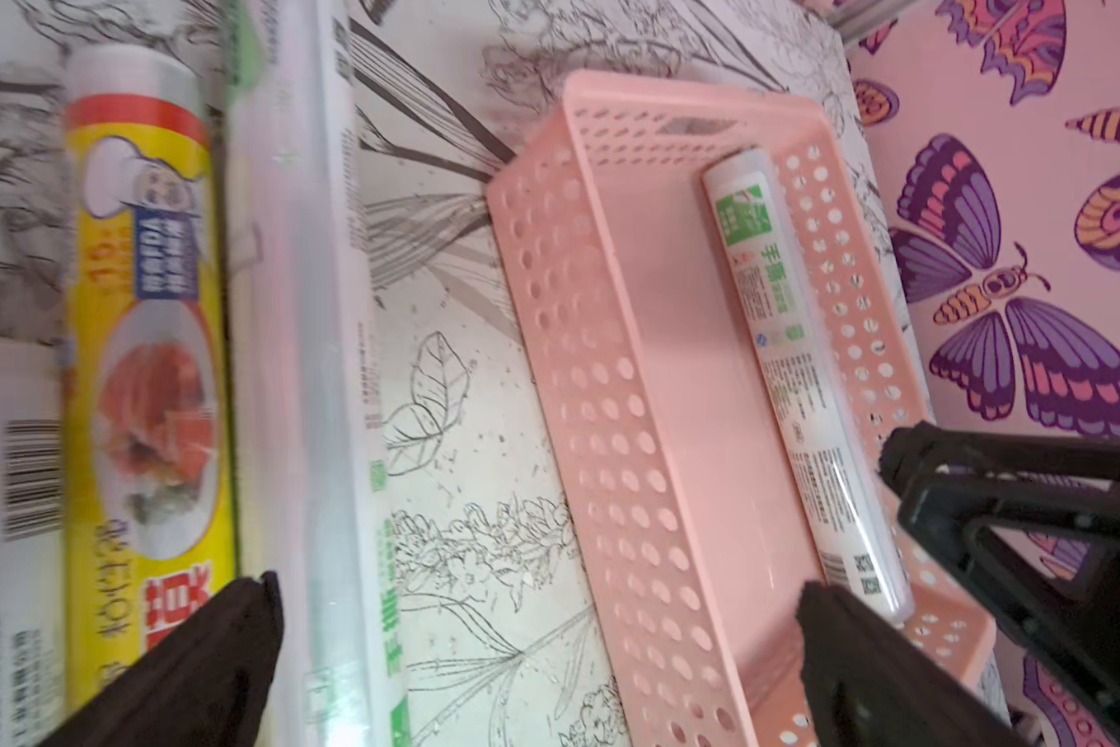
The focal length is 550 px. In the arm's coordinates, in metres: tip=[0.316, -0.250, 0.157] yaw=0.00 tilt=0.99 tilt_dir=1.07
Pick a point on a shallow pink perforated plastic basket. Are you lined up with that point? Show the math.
Shallow pink perforated plastic basket: at (679, 396)
Where the gripper would land, going straight down: (349, 572)
Error right in the image ≈ 0.204 m
Error up in the image ≈ 0.080 m
Image right, in the arm's axes = (cos(yaw), sin(yaw)) = (cos(0.00), sin(0.00)) = (1.000, 0.000)
Image up, in the arm's axes = (-sin(yaw), cos(yaw)) = (0.000, 1.000)
Move = error right × image right + error up × image up = 0.204 × (1.000, 0.000) + 0.080 × (0.000, 1.000) = (0.204, 0.080) m
Goal = tip + move = (0.316, -0.250) + (0.204, 0.080) = (0.520, -0.170) m
Distance to move = √(0.204² + 0.080²) = 0.219 m
Lined up (within 0.02 m)? 0.219 ≥ 0.02, so no
